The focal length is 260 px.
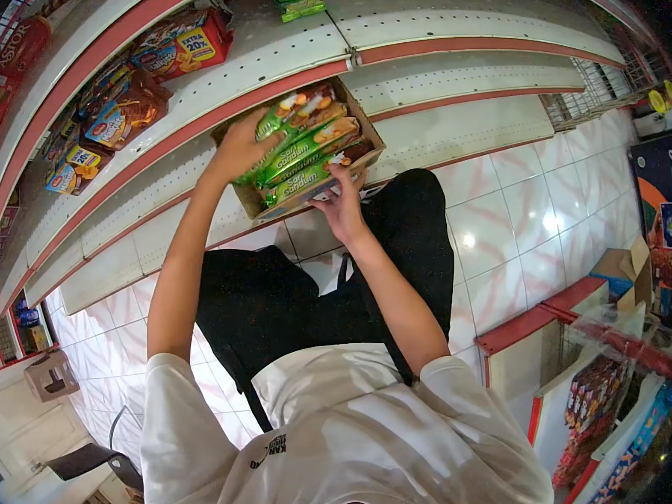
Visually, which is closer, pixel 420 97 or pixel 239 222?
pixel 420 97

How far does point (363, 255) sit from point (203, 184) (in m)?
0.261

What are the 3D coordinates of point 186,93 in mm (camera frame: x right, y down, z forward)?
(-208, -228, 279)

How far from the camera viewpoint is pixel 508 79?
47.2cm

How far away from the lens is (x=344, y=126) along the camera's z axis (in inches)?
17.49

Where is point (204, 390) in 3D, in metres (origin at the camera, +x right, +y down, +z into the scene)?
(-0.590, 0.635, 0.969)

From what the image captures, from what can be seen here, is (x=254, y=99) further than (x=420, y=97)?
No

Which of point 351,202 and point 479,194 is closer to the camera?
point 351,202

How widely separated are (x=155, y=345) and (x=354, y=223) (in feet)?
1.145

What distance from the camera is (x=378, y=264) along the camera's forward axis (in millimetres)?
410

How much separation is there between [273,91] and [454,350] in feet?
3.695

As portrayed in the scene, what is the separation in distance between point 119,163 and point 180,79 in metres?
0.162

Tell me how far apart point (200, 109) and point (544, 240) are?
134.5 centimetres

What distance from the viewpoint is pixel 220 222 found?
81.1 cm

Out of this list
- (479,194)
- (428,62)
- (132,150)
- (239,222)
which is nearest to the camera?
(132,150)

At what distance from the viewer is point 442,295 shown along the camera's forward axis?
0.487 m

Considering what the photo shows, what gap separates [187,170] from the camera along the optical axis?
1.706 feet

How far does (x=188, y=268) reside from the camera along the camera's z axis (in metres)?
0.298

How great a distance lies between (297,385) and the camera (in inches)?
16.73

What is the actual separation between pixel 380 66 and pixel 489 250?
80.1 cm

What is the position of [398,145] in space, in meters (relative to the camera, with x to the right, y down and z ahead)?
(0.202, -0.338, 0.775)

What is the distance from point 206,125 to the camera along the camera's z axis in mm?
297

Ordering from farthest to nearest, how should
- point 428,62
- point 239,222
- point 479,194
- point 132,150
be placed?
point 479,194 → point 239,222 → point 428,62 → point 132,150
